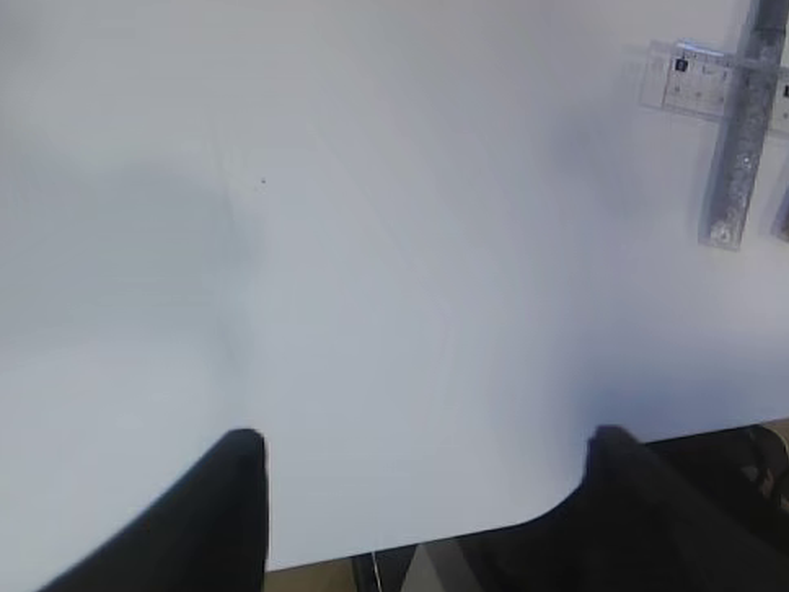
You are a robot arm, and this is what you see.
### How big is the sideways gap from the hand to the ruler located at 688,79, and which way? (in mm)
119 mm right

### how far away is the ruler located at 688,79 from the camera in this shot
(in mm)
approx. 358 mm

